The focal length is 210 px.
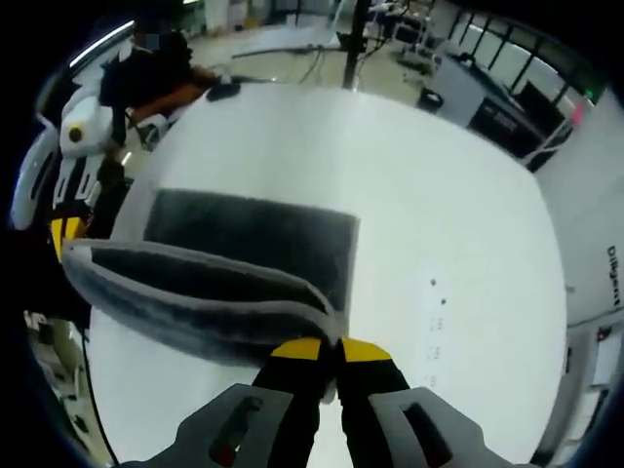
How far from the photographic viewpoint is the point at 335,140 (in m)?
0.35

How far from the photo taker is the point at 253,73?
1.75 meters

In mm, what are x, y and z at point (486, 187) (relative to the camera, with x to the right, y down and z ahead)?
(370, -126, 358)

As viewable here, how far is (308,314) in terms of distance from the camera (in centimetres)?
11.3

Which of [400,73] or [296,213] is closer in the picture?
[296,213]

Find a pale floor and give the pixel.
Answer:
(283,62)

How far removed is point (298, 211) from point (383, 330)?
0.19 m

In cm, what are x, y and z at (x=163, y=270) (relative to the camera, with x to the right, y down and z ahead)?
(-11.9, 2.1, 11.8)

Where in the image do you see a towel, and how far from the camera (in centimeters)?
(244, 239), 25.3 centimeters

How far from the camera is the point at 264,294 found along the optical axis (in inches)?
4.90

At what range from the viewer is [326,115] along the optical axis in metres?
0.38

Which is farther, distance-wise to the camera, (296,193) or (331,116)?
(331,116)

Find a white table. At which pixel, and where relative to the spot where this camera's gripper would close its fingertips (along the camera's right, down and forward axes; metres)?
(459, 224), offset (0.223, -0.087, 0.178)

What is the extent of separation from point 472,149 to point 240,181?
1.841 feet

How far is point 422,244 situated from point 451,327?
0.434ft

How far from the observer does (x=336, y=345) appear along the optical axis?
0.11m

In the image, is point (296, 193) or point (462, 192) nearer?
point (296, 193)

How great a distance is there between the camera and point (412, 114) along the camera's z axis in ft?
1.40

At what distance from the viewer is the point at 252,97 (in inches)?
15.54

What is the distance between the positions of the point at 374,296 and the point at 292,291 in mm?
154
